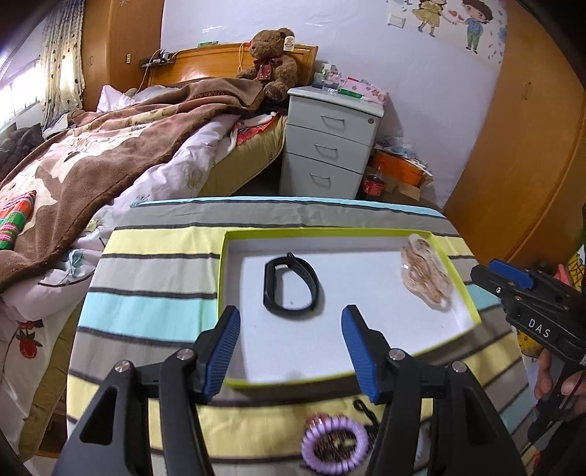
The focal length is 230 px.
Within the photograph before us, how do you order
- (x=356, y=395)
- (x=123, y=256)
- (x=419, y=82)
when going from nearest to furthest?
1. (x=356, y=395)
2. (x=123, y=256)
3. (x=419, y=82)

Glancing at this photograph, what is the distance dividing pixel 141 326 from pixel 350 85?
1.264m

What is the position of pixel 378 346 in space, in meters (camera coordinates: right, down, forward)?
(0.036, 0.038, 0.080)

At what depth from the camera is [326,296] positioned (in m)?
0.226

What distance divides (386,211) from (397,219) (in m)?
0.024

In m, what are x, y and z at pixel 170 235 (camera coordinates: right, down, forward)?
(-0.151, -0.021, 0.258)

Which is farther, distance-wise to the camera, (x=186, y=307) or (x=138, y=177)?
(x=138, y=177)

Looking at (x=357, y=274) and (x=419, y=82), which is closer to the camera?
(x=357, y=274)

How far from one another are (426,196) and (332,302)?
1.438 meters

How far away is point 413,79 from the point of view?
0.838m

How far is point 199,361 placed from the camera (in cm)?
7.0

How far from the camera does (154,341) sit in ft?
0.555

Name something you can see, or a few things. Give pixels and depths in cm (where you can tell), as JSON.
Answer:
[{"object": "white tray", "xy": [234, 366]}, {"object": "purple coil tie", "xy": [335, 442]}, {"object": "black wristband", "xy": [293, 287], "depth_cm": 22.8}, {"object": "striped cloth", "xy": [154, 293], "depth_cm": 20.2}]

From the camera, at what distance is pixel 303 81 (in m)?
0.988

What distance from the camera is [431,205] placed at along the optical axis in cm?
129.6

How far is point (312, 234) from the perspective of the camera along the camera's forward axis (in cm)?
25.0

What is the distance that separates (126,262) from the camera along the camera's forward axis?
220 mm

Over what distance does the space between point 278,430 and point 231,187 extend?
760mm
